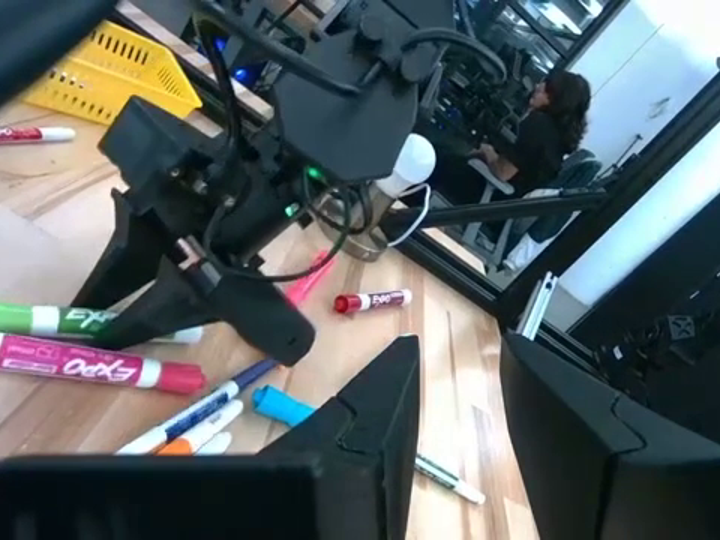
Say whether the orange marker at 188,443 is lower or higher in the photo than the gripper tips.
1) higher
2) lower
2
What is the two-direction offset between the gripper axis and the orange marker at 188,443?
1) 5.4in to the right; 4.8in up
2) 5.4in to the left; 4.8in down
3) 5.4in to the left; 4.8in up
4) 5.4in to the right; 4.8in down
2
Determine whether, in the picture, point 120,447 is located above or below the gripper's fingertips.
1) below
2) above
1
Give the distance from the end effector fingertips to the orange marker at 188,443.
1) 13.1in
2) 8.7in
2
